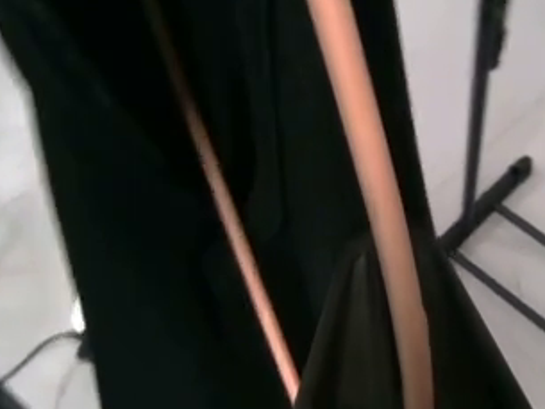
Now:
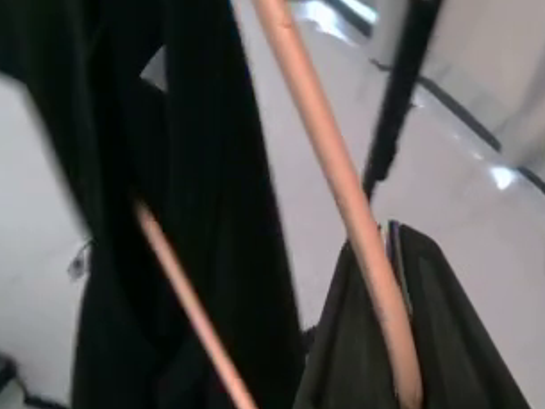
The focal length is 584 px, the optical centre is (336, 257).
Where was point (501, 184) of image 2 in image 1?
out of view
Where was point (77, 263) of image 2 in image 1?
hidden
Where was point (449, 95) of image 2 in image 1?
out of view
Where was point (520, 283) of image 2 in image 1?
out of view
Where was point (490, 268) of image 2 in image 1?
out of view
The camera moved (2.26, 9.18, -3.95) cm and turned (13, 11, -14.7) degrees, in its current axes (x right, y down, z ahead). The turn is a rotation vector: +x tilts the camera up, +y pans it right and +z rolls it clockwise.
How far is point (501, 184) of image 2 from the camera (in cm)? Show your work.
In image 1: out of view, so can't triangulate
Depth by eye ≈ 162.6 cm
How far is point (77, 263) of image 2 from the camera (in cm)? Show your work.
In image 1: hidden, so can't triangulate
Depth by eye ≈ 123.7 cm
